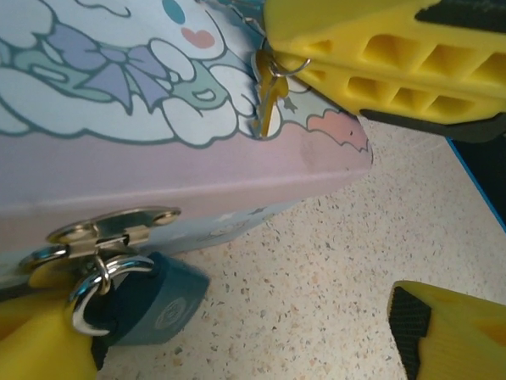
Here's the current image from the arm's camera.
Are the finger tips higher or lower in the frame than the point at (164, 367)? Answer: higher
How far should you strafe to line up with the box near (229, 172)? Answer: left by 0.4 cm
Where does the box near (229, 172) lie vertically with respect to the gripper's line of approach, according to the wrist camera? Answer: up by 4.4 cm
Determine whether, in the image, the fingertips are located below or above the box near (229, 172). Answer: below
